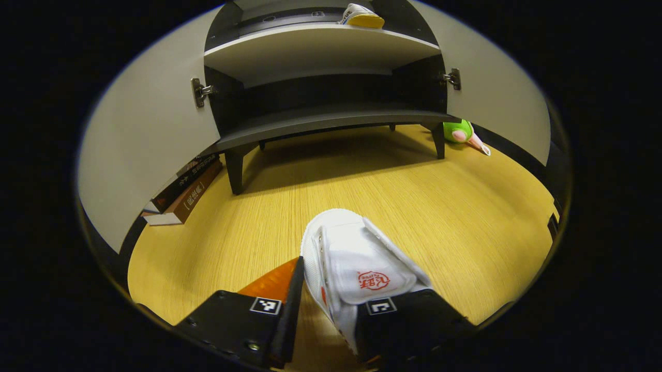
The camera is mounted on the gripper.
Q1. how far is the point at [236, 152] from the point at [401, 220] in real life
Answer in a sentence.
A1. The distance from the point at [401, 220] to the point at [236, 152] is 0.290 m.

Q2. Depth to the point at [192, 185], please. Answer in a sentence.
A2. The picture puts the point at [192, 185] at a depth of 0.278 m.

Q3. How far from the camera would you say the point at [442, 267] is? Answer in a sentence.
A3. In this image, the depth of the point at [442, 267] is roughly 0.134 m.

Q4. Depth reading at the point at [256, 213]? Answer in a sentence.
A4. Seen from the camera, the point at [256, 213] lies at a depth of 0.243 m.

Q5. Tell me the distance between the camera and the point at [355, 79]. Answer in a sentence.
A5. The distance from the camera to the point at [355, 79] is 0.394 m.

Q6. How far from the camera would you say the point at [399, 218] is? Answer in a sentence.
A6. The camera is separated from the point at [399, 218] by 0.209 m.

Q7. Which is closer to the camera if you compare the point at [236, 152] and the point at [401, 220]? Answer in a sentence.
A7. Measured from the camera, the closer of the point at [236, 152] and the point at [401, 220] is the point at [401, 220].

